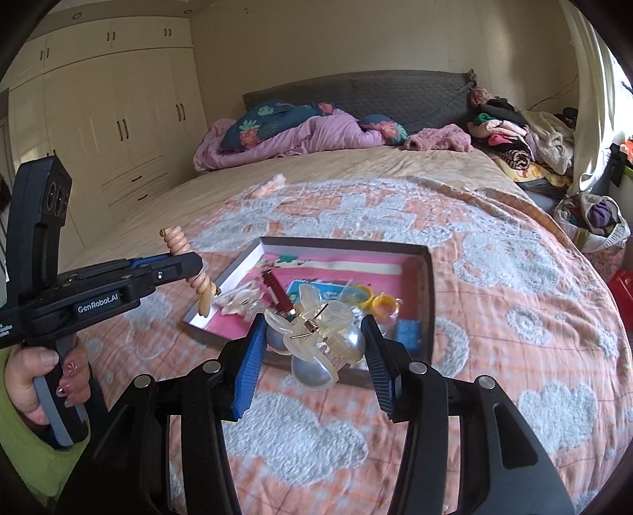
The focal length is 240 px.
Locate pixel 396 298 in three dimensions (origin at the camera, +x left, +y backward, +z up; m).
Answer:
(-0.106, -0.301, -0.050)

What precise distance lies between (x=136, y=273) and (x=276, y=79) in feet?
8.438

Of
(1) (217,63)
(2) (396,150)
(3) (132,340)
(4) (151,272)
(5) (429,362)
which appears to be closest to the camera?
(4) (151,272)

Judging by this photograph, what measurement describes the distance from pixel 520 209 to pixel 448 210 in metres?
0.231

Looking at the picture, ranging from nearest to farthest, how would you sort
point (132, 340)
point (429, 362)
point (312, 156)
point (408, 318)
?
point (429, 362)
point (408, 318)
point (132, 340)
point (312, 156)

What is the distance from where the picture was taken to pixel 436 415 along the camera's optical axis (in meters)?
0.052

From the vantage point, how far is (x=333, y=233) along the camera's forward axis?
0.499 meters

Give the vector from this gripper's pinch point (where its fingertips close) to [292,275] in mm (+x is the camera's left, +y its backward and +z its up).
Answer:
(37, -263, 12)

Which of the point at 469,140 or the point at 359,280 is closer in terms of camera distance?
the point at 359,280

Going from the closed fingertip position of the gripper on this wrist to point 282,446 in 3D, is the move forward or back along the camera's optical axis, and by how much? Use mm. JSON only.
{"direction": "forward", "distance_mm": 53}

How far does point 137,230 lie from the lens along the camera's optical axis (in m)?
0.809

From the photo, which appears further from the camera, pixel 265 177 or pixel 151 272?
pixel 265 177

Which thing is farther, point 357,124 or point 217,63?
point 217,63

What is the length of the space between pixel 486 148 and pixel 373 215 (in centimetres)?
134.3

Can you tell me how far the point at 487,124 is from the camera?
104.6 centimetres

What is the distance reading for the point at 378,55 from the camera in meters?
1.508

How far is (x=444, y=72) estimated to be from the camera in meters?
1.337

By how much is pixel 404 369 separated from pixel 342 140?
150.4 cm

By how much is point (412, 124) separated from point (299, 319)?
2.002 m

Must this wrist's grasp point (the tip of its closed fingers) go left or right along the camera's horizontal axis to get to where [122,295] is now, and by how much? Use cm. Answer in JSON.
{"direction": "left", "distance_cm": 10.7}

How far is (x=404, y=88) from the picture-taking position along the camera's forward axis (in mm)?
1489

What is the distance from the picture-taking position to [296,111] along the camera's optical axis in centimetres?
144.6

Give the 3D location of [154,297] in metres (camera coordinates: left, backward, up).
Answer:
(0.309, -0.394, -0.072)

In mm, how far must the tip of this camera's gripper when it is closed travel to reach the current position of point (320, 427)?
143

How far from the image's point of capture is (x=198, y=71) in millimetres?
2052

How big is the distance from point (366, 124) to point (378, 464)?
1623mm

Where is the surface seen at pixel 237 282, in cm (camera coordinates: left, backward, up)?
(12.9, -39.3, -3.6)
